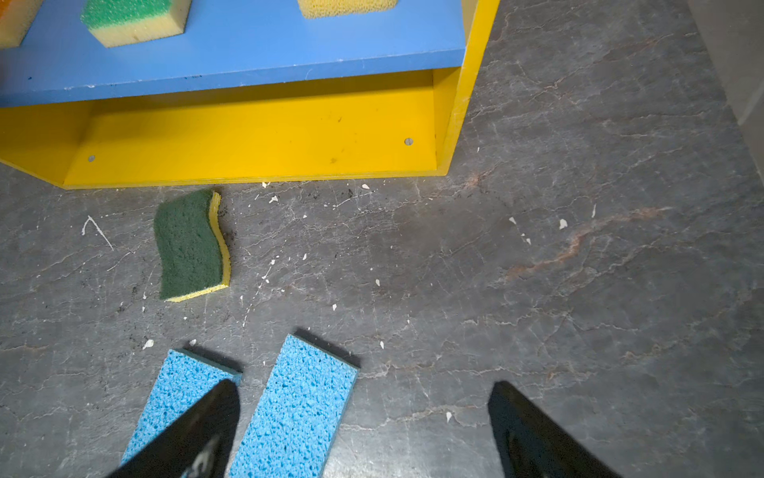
| the blue sponge @ column 285, row 445 vertical alignment error from the tool axis, hand camera | down 16.6 cm |
| tool tip to the floor sponge @ column 194, row 256 | 26.9 cm |
| hand lateral shift for the blue sponge @ column 285, row 445 | left 7.4 cm |
